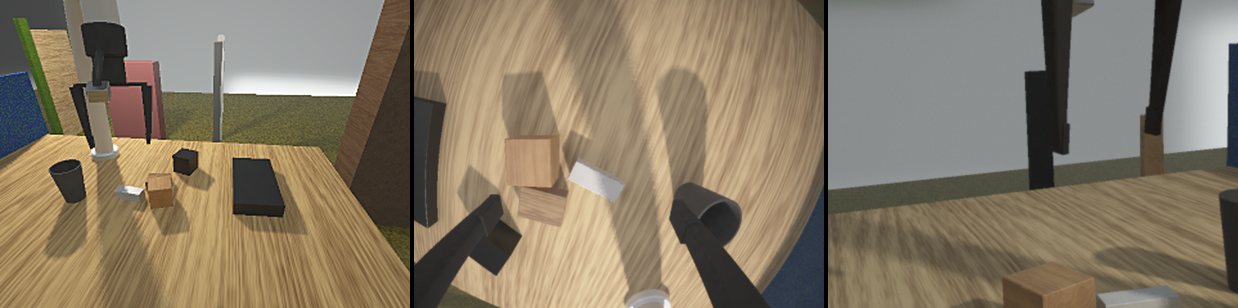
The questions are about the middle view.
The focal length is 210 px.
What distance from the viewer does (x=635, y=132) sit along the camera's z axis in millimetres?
274

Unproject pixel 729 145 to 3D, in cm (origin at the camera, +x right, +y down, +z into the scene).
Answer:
(17.1, -1.8, 29.0)

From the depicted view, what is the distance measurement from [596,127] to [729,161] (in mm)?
209

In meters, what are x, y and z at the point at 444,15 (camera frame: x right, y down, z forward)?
(-0.284, -0.252, 0.207)

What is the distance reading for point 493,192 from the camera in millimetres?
266

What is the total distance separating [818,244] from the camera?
0.29 meters

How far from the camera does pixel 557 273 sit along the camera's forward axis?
0.979ft

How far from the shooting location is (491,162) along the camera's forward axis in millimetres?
259

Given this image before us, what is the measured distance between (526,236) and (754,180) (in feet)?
1.29

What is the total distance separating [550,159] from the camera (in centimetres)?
21.7

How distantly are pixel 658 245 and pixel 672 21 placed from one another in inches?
13.54

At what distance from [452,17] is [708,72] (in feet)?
1.36

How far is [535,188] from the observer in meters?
0.25

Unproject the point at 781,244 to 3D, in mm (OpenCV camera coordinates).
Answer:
(384, 193, 346)

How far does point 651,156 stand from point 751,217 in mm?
233

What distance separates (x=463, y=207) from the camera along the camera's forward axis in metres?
0.26

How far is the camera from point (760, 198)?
1.029ft
